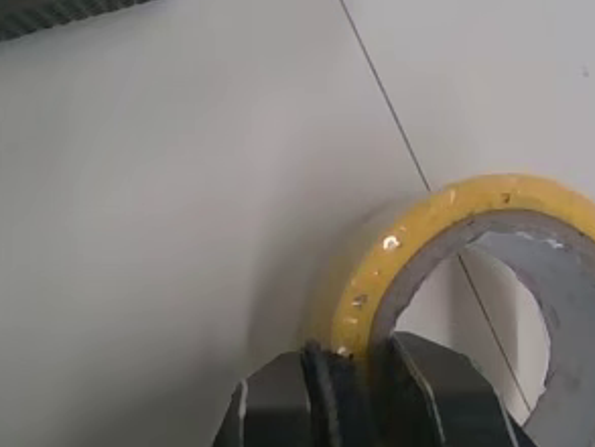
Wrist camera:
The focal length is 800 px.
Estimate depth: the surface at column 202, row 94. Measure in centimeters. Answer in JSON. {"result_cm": 11.0}
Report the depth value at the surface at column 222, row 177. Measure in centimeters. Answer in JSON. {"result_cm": 10.9}
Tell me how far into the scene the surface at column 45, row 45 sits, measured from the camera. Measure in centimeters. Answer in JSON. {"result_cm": 10.1}
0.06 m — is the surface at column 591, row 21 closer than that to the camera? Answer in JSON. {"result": false}
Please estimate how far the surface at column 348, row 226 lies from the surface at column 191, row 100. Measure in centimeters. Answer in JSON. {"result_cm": 2.9}
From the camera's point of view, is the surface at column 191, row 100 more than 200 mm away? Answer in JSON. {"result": false}
